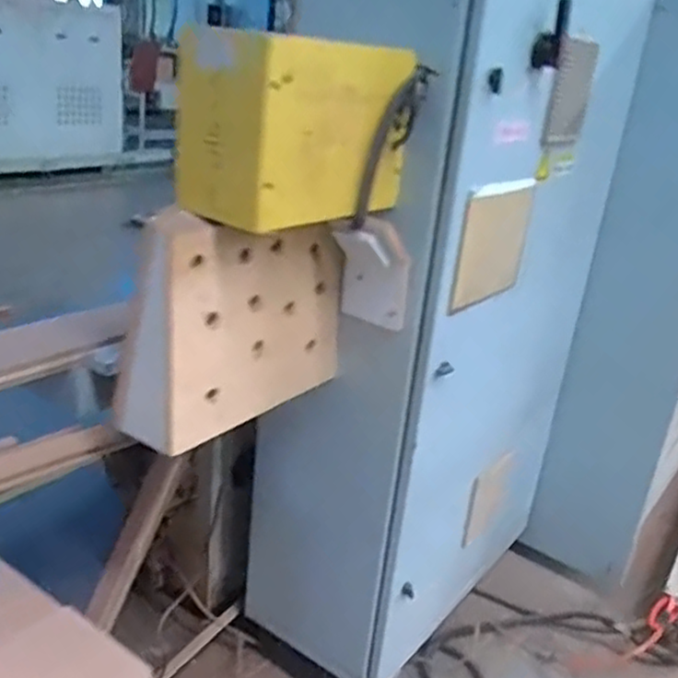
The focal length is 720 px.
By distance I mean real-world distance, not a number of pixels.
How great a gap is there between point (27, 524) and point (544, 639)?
1502 millimetres

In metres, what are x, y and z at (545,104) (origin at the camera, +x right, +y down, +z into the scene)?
(0.380, -0.430, 1.316)

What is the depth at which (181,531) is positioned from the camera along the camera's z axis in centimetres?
191.2

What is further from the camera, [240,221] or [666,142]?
[666,142]

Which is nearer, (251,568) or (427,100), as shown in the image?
(427,100)

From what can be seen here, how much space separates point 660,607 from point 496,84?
4.974 ft

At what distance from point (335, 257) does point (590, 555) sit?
4.332ft

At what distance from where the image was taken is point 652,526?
2.313m

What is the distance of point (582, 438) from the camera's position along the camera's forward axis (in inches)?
81.50

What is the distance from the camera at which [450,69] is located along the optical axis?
3.642 feet

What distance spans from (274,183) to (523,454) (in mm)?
1225

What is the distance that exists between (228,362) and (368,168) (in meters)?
0.383

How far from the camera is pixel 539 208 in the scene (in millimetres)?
1622

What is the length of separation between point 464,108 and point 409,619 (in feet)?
3.741

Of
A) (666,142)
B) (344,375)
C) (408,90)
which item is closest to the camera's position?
(408,90)

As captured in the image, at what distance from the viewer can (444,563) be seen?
173.8 centimetres

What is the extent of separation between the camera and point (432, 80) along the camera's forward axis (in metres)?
1.131

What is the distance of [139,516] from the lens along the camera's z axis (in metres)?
1.436

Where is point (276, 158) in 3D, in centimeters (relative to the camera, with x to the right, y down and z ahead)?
(-8.4, -24.2, 96.4)

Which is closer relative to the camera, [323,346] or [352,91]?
[352,91]

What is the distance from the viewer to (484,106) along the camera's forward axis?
1.140m

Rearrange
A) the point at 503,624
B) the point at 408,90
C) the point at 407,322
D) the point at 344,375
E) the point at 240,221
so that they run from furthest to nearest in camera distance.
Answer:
the point at 503,624 → the point at 344,375 → the point at 407,322 → the point at 408,90 → the point at 240,221

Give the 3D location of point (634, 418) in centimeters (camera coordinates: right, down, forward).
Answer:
(82.3, 22.2, 200.0)
